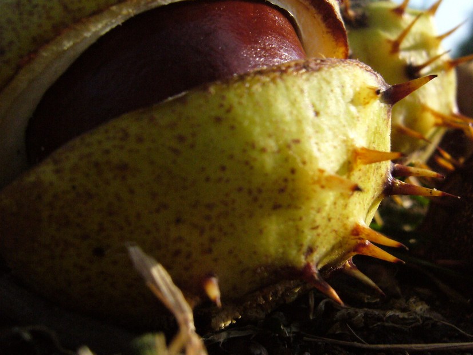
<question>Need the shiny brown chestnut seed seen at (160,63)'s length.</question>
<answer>Approximately 1.2 inches</answer>
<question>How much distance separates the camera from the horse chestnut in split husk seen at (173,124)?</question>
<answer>Approximately 3.1 inches</answer>
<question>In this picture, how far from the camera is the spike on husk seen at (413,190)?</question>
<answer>Approximately 3.7 inches</answer>
